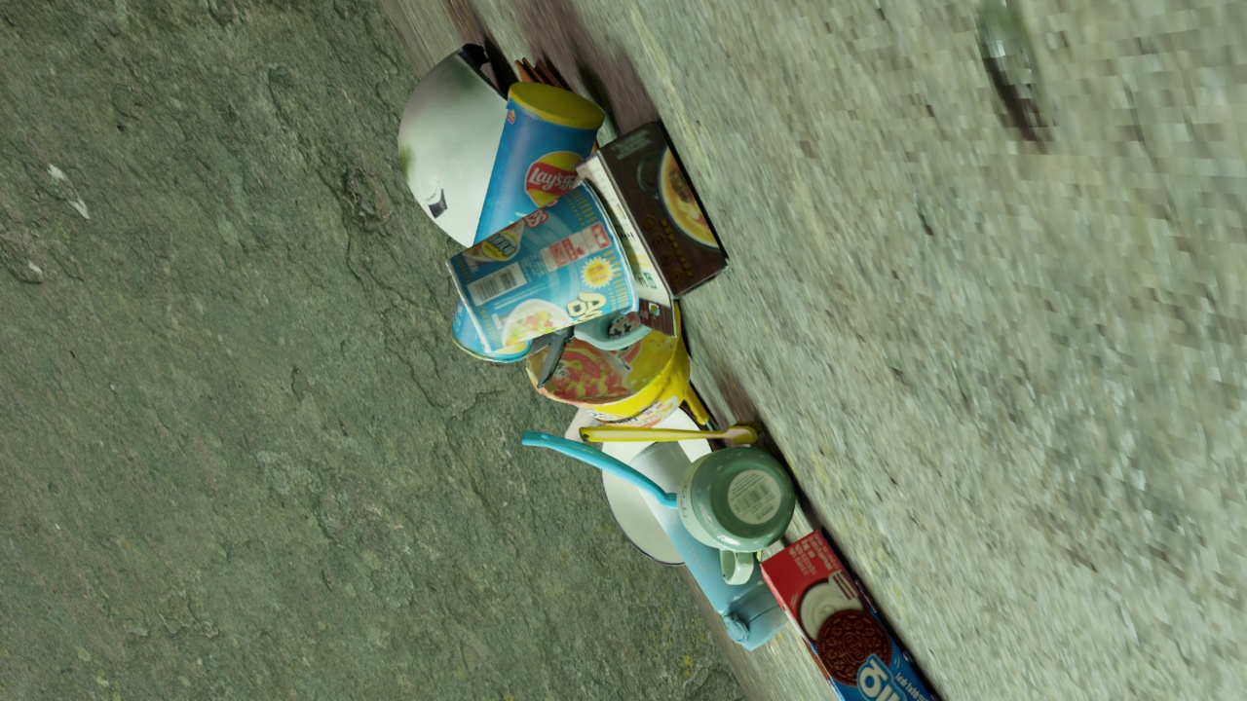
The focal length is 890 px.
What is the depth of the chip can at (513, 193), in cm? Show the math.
Edges: (566, 89), (459, 347)
Real size across the view ≈ 21.7 cm
Size in the image = √((566 − 459)² + (347 − 89)²) = 279 px
Depth = focal length × real size / size in the image = 890 × 21.7 / 279 = 69.2 cm
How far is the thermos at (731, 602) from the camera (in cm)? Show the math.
Edges: (647, 447), (768, 640)
Real size across the view ≈ 22.7 cm
Size in the image = √((768 − 647)² + (640 − 447)²) = 228 px
Depth = focal length × real size / size in the image = 890 × 22.7 / 228 = 88.6 cm
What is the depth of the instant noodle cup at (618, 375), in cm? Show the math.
Edges: (526, 375), (690, 368)
Real size across the view ≈ 14.8 cm
Size in the image = √((690 − 526)² + (375 − 368)²) = 164 px
Depth = focal length × real size / size in the image = 890 × 14.8 / 164 = 80.3 cm
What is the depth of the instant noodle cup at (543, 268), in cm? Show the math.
Edges: (465, 310), (620, 241)
Real size across the view ≈ 11.7 cm
Size in the image = √((620 − 465)² + (310 − 241)²) = 170 px
Depth = focal length × real size / size in the image = 890 × 11.7 / 170 = 61.3 cm
